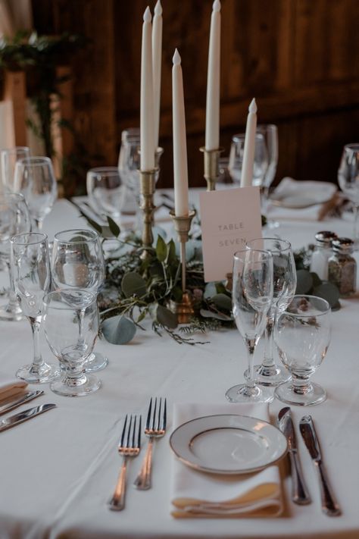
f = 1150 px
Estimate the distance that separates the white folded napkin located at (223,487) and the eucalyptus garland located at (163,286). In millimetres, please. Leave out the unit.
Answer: 635
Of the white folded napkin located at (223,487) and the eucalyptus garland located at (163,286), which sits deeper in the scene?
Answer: eucalyptus garland
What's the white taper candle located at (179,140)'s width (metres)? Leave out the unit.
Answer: 0.020
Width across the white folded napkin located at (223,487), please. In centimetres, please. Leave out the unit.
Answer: 15.7
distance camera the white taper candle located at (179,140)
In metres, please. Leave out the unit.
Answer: 1.877
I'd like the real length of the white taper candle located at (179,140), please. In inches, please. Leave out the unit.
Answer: 10.7
